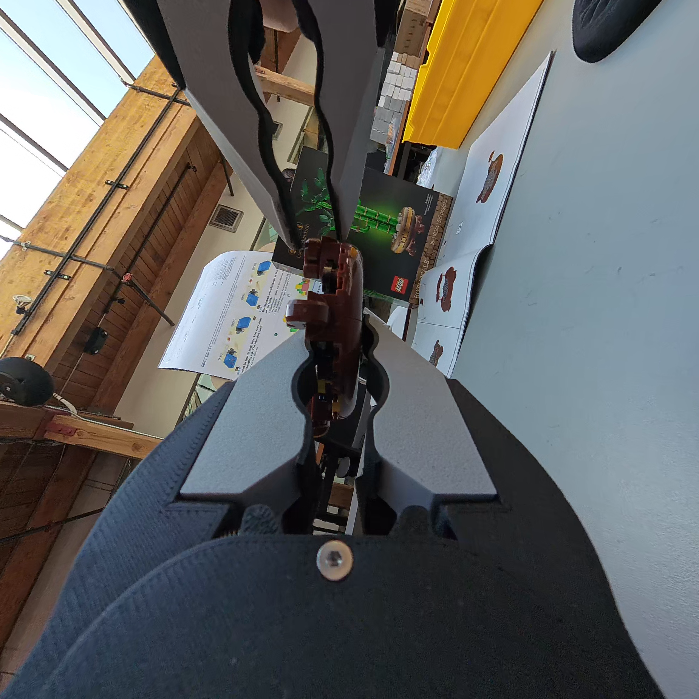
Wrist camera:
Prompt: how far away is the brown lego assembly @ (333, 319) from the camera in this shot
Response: 104 mm

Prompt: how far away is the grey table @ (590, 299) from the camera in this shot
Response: 185 mm

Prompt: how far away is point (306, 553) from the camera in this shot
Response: 51 mm

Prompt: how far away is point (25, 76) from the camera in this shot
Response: 2972 mm

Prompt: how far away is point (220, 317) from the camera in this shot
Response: 615 mm

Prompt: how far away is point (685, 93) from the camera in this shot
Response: 161 mm

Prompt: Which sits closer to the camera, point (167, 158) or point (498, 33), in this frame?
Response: point (498, 33)

